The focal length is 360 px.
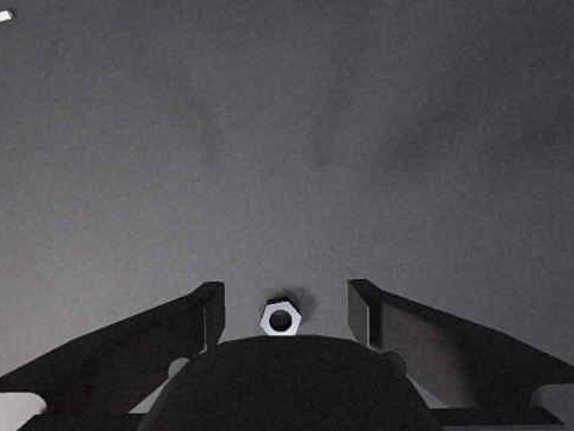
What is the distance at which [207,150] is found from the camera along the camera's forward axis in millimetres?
253

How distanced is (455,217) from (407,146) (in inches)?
2.48

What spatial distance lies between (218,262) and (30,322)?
143mm

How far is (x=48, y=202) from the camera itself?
0.826 ft

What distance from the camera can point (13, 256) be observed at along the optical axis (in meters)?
0.253

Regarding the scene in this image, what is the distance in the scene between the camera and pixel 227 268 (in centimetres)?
25.9

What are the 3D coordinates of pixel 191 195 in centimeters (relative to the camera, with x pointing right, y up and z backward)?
(-6.8, 1.4, -25.5)

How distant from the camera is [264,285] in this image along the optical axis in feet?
0.856

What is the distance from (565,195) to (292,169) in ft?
0.665

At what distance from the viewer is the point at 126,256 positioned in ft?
0.840

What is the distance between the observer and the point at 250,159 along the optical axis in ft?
0.836

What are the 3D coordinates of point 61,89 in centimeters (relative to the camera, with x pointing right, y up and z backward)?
(-15.8, 8.8, -24.7)

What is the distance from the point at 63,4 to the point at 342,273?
272mm

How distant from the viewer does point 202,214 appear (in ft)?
0.840

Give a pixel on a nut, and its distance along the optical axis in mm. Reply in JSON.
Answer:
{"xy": [282, 328], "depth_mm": 256}
